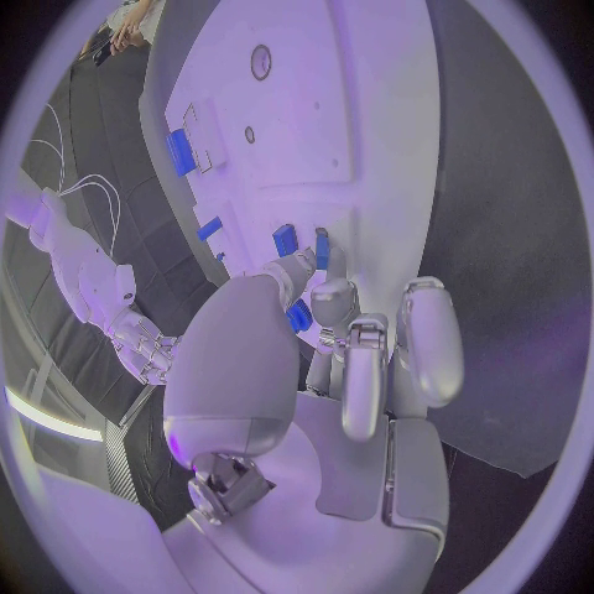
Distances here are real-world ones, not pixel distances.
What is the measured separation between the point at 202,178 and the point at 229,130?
131 millimetres

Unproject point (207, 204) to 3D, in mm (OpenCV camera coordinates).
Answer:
(-166, -134, 258)

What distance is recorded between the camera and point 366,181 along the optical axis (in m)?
0.094

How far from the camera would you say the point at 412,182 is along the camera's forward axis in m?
0.077

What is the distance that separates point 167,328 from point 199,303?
290 millimetres

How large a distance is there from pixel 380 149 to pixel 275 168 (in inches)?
3.42

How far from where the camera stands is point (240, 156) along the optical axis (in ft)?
0.482

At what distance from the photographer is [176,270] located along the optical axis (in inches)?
39.37

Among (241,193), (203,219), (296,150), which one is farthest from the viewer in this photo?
(203,219)

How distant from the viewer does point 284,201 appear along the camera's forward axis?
0.480 feet

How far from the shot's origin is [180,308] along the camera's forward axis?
104.9 centimetres

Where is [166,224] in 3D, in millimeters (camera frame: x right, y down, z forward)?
(-886, -390, 871)

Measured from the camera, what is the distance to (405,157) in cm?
7.2

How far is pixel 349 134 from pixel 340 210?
0.045 m

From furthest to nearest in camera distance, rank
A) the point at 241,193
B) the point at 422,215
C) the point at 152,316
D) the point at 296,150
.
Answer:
1. the point at 152,316
2. the point at 241,193
3. the point at 296,150
4. the point at 422,215

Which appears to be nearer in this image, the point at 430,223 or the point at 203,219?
the point at 430,223

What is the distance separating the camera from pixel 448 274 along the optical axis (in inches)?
3.61

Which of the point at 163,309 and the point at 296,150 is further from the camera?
the point at 163,309

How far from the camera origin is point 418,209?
0.082 metres

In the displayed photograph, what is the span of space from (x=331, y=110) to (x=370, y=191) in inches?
1.90

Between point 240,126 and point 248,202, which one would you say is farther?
point 248,202

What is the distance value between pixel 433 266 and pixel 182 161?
0.339 metres

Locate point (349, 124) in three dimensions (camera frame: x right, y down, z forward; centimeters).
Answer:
(3.0, -8.3, 7.8)
